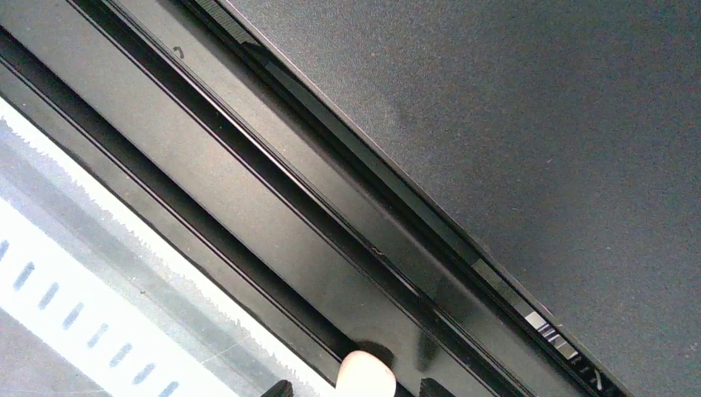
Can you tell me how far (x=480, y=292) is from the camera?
108mm

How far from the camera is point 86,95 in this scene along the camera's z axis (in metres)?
0.11

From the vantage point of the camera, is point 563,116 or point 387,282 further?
point 387,282

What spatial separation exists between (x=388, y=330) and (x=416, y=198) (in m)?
0.04

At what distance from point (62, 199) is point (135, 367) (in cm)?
6.6

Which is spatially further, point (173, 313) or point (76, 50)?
point (173, 313)

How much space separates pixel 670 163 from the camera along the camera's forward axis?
91 mm

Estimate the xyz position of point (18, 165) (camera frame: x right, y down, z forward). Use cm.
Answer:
(-10.7, -1.1, 11.5)

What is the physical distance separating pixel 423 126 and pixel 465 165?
1.6 centimetres

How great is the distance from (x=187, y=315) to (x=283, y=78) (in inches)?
3.38

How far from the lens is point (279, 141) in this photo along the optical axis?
0.337 feet

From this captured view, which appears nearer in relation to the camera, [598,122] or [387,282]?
[598,122]

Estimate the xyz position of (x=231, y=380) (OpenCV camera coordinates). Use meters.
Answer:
(-0.041, 0.065, 0.128)

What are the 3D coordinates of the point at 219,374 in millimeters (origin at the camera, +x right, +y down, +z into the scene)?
(-46, 63, 128)

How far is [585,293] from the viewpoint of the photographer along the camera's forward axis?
0.10 meters

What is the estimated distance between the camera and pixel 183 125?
0.10 m

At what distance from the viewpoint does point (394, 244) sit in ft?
0.35

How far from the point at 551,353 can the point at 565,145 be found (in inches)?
2.53

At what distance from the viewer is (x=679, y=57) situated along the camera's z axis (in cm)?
8.4

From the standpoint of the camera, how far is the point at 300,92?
0.327 feet

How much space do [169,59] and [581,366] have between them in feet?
0.51
